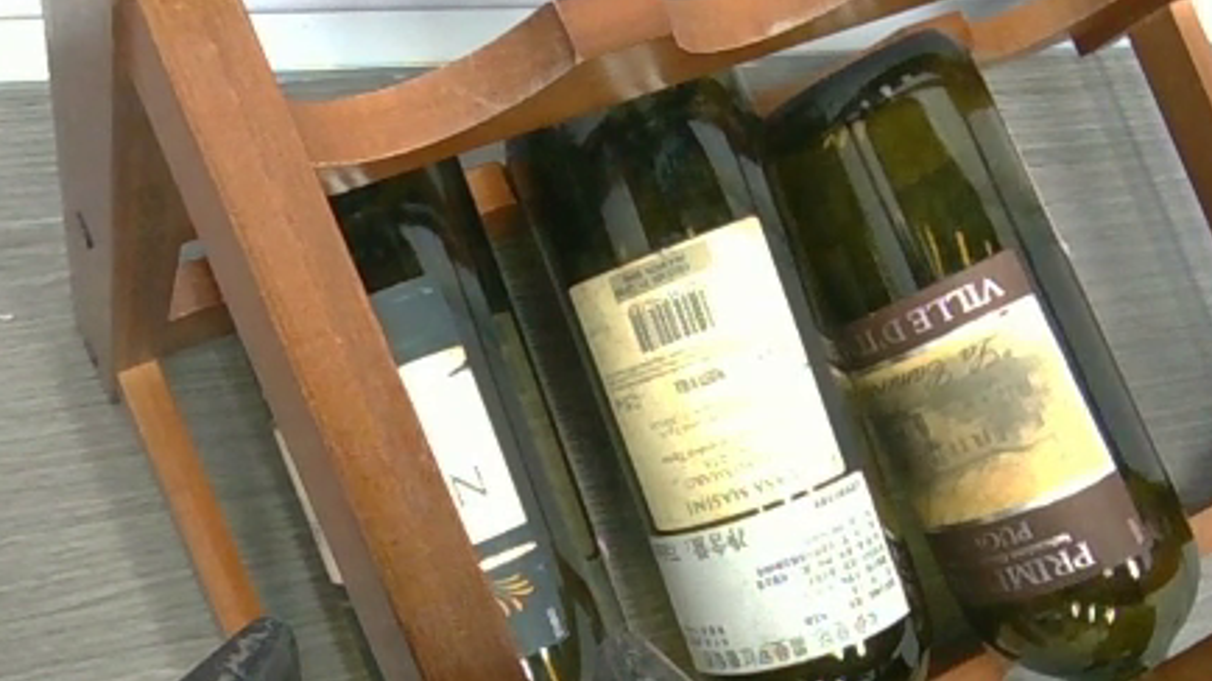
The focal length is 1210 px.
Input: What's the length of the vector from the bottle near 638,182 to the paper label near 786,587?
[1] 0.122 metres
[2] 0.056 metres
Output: [1] 0.122 metres
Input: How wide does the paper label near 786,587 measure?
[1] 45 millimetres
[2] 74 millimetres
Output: [1] 45 millimetres
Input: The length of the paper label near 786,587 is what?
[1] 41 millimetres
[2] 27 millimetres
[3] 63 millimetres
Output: [3] 63 millimetres
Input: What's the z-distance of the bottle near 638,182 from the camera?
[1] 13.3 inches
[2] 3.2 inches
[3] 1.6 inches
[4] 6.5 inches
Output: [1] 13.3 inches
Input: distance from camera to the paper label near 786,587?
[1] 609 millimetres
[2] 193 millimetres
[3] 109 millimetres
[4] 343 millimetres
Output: [4] 343 millimetres
